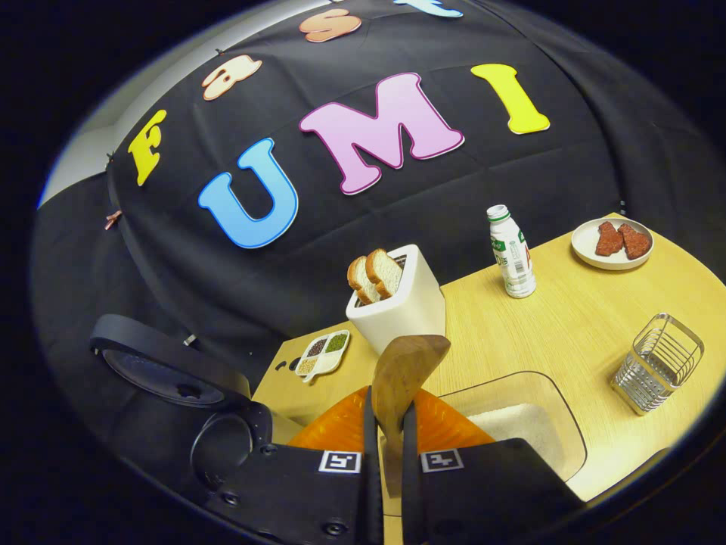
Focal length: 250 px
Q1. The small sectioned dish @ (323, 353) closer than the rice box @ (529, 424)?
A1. no

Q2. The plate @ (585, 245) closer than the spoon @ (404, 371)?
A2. no

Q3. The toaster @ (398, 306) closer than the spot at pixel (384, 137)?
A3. yes

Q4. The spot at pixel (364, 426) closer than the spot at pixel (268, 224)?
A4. yes

